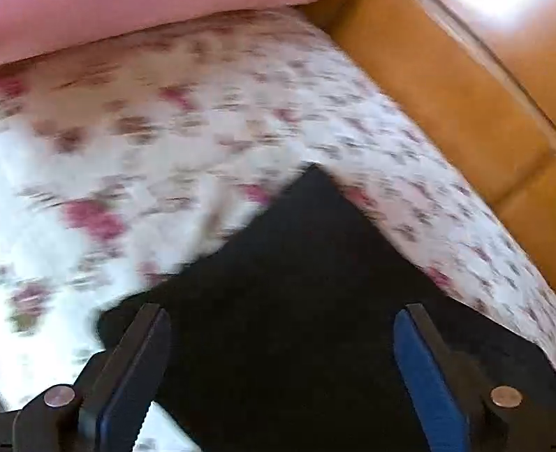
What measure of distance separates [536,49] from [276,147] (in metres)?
0.445

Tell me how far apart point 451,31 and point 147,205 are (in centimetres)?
53.5

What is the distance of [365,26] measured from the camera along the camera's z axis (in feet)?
1.967

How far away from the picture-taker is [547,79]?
500 millimetres

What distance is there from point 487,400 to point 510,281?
0.442 metres

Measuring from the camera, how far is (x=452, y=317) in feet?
0.925

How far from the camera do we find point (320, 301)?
23.7 centimetres

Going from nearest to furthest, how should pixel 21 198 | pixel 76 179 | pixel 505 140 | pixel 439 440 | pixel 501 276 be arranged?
pixel 439 440 < pixel 21 198 < pixel 76 179 < pixel 501 276 < pixel 505 140

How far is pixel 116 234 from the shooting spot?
0.192 metres

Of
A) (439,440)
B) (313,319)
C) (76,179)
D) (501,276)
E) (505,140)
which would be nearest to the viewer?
(439,440)

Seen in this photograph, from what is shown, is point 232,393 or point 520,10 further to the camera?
point 520,10

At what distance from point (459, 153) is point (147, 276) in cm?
55.2

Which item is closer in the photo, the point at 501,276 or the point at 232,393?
the point at 232,393

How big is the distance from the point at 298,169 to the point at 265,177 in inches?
1.71

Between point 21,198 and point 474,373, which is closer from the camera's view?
point 474,373

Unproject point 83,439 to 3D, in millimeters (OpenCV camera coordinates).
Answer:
(-36, 40, 67)

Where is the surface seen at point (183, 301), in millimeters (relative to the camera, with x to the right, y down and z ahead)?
(-43, 35, 192)

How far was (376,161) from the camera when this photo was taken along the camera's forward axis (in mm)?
428

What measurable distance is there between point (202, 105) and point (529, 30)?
0.489 m

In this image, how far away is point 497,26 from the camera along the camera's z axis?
50.7cm

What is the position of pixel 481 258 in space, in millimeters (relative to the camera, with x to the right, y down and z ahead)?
(224, 39, 437)

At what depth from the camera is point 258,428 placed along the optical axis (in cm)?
17.5

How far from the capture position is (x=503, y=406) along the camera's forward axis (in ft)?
0.234
